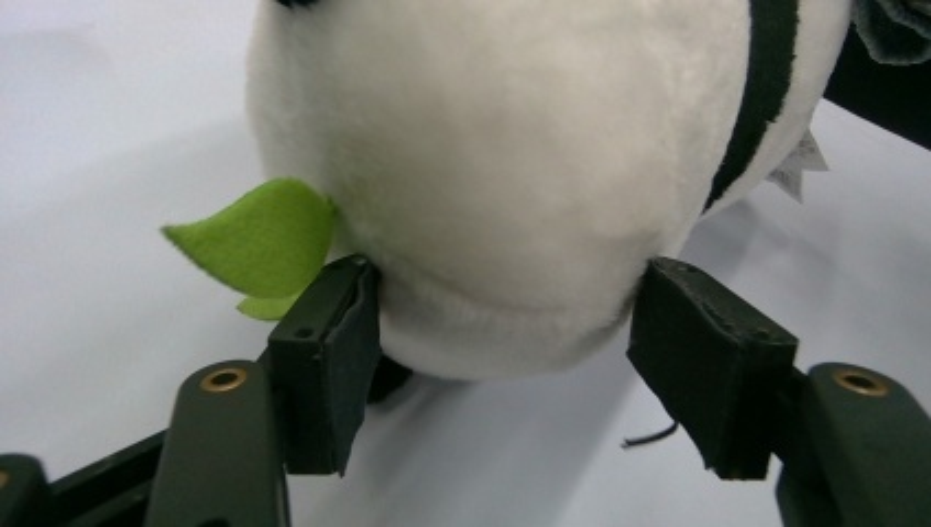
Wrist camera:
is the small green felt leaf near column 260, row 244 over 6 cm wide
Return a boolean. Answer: false
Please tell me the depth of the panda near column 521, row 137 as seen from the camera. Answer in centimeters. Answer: Estimated at 8.0 cm.
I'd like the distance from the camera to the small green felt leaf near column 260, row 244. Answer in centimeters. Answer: The camera is 8.4 cm from the small green felt leaf near column 260, row 244.
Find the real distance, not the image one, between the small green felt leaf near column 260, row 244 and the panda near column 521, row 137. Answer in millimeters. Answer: Close to 49 mm.
